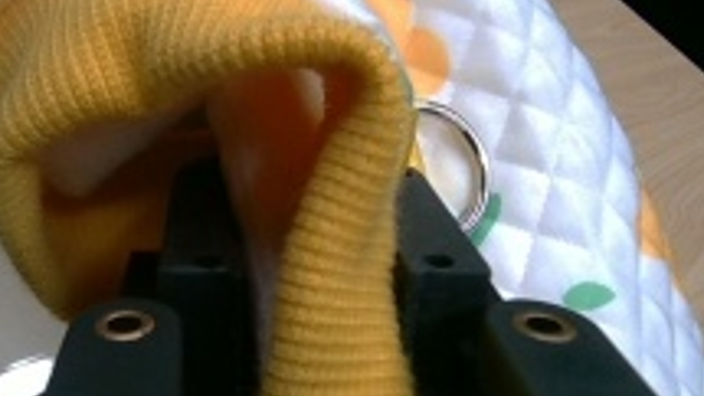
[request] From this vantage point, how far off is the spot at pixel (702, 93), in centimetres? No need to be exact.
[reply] 55 cm
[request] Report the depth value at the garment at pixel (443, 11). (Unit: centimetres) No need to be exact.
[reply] 11 cm
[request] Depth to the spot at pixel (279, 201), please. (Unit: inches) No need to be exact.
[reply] 3 in
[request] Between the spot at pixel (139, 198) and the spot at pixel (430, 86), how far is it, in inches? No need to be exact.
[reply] 2 in
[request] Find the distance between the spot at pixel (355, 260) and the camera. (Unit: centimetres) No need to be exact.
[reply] 7 cm
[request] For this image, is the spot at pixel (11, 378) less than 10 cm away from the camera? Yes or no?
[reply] no
